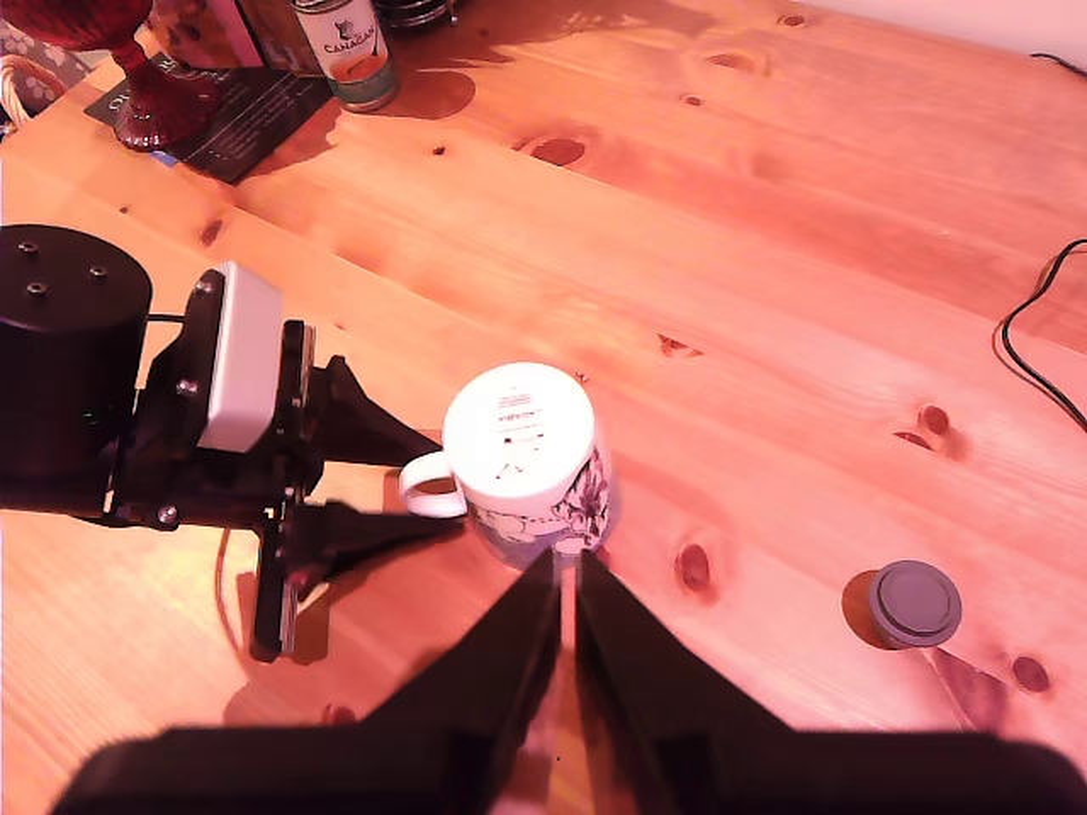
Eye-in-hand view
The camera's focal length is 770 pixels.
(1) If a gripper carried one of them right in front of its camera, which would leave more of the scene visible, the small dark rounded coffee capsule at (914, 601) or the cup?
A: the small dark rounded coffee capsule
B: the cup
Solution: A
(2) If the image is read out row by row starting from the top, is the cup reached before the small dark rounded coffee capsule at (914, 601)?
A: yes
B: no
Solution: A
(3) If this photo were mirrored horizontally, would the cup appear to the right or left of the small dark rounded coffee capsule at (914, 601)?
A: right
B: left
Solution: A
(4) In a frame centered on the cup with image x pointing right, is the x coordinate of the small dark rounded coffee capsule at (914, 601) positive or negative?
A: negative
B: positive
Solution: B
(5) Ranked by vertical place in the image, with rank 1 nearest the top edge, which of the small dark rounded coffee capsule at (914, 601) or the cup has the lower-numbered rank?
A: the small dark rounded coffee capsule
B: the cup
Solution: B
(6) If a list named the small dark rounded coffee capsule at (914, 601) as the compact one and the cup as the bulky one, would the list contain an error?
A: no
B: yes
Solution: A
